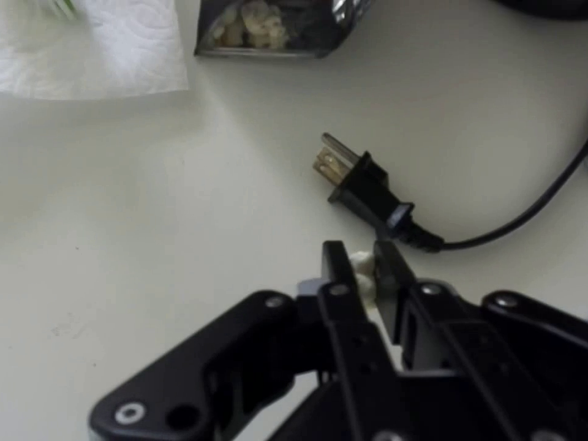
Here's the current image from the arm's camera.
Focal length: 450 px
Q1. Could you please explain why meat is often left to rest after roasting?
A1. Resting lets the juices settle back through the meat, so it stays moister when sliced.

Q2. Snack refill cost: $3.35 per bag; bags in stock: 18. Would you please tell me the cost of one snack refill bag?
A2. $3.35 per bag

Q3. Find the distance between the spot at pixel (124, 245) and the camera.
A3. ~223 mm

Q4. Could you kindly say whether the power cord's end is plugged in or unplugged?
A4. Unplugged

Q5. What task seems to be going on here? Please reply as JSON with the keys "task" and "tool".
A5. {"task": "picking up a small whitish item from a table", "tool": "black two-fingered gripper"}

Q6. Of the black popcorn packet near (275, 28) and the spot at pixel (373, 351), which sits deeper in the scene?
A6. The black popcorn packet near (275, 28)

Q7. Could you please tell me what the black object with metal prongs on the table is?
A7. It is an electrical power plug on a cord.

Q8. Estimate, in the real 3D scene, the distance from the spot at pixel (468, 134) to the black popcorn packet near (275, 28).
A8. ~116 mm

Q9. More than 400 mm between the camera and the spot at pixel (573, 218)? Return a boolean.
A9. False

